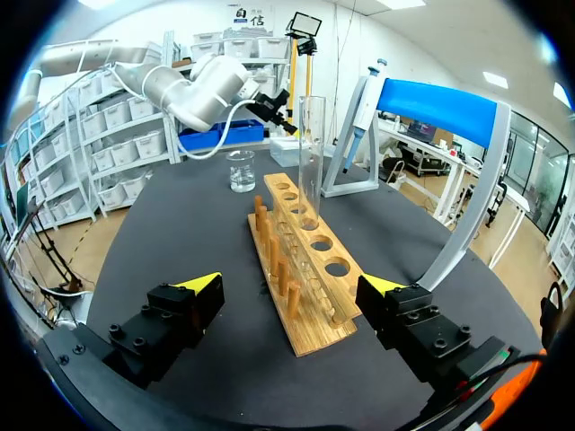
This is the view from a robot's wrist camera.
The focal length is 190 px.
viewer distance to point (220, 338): 0.16 meters
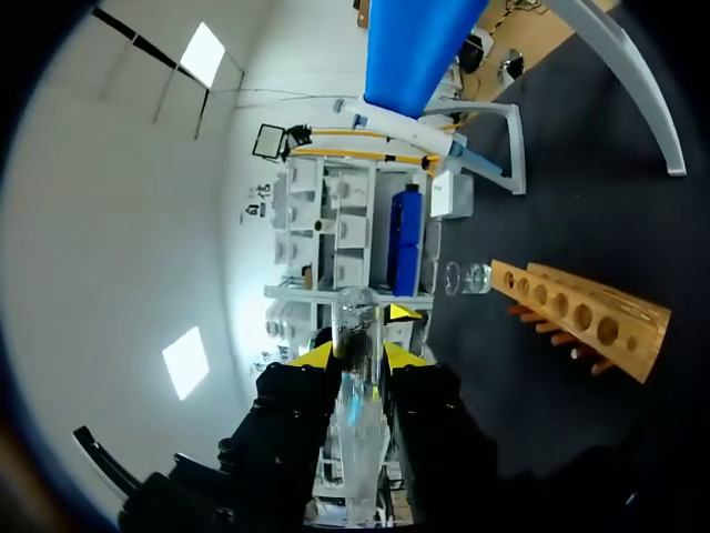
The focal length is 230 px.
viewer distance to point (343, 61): 2.04 meters
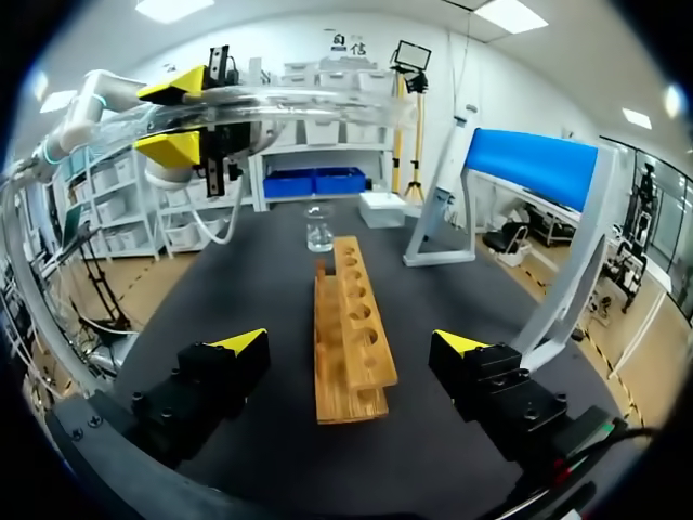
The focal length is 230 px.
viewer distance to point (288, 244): 0.52 meters
